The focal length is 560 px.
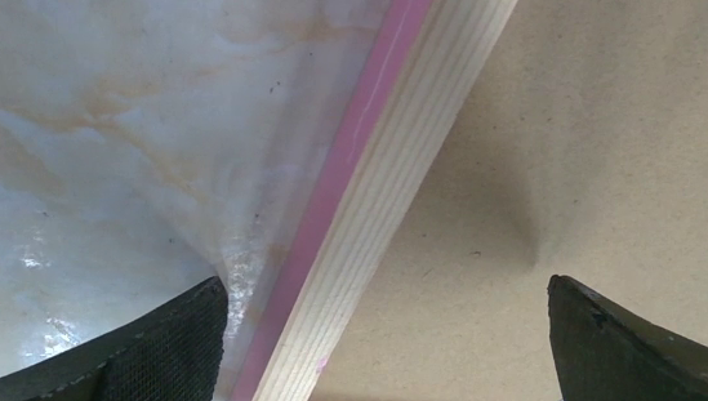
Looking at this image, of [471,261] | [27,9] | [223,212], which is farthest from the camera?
[471,261]

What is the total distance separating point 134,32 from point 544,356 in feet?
0.55

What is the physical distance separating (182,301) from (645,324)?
97 millimetres

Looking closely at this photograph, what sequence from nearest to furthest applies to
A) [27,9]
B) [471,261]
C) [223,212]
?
[27,9], [223,212], [471,261]

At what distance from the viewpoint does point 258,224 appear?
0.465 feet

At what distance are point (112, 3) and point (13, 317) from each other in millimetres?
89

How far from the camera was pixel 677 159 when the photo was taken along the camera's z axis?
154 mm

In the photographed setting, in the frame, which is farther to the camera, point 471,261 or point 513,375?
point 513,375

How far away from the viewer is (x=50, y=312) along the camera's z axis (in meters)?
0.15

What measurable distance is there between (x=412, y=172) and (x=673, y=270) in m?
0.11

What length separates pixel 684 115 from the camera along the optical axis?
145 millimetres

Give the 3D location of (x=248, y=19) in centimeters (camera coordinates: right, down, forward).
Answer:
(-2.1, -3.6, 11.3)

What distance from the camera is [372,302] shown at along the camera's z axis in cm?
16.6

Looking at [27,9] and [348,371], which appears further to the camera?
[348,371]

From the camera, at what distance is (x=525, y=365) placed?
0.20 meters

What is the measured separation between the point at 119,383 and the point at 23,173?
0.195 ft

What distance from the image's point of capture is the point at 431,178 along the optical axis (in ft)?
0.47

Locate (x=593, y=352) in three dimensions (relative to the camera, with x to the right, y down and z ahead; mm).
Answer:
(49, 31, 110)

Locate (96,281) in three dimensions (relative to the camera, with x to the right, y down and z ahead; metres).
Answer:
(-0.065, 0.021, 0.145)

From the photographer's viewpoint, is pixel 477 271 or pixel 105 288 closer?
pixel 105 288

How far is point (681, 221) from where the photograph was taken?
0.17 meters

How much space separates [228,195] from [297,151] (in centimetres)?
2.0

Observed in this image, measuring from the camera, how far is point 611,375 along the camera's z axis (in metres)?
0.10
